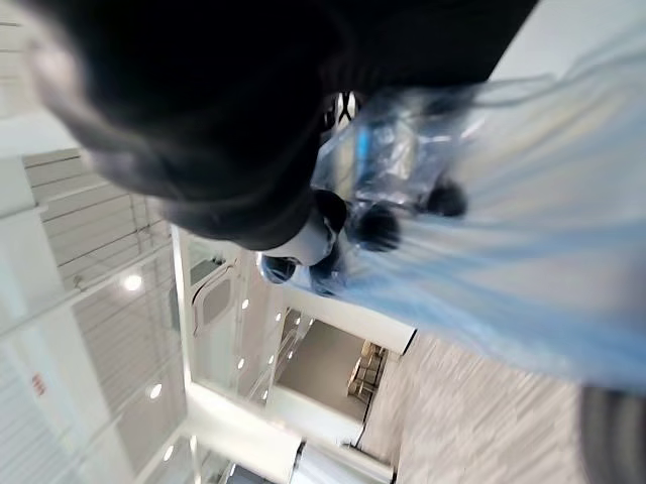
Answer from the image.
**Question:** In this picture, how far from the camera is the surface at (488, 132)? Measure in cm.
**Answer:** 11.9cm

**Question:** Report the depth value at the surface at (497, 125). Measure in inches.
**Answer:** 4.7in

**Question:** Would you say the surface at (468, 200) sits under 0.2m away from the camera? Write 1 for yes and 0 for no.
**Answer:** 1

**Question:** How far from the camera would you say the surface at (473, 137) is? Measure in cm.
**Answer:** 11.9cm

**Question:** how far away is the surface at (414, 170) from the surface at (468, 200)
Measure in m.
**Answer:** 0.025m

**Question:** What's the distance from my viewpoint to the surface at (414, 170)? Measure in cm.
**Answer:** 11.4cm

